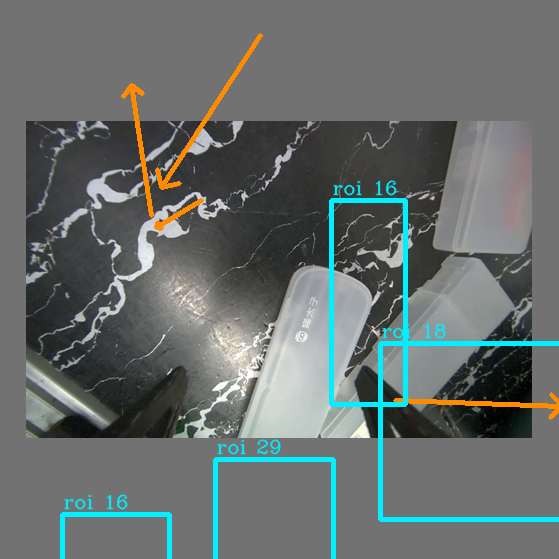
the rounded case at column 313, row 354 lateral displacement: 3.6 cm to the right
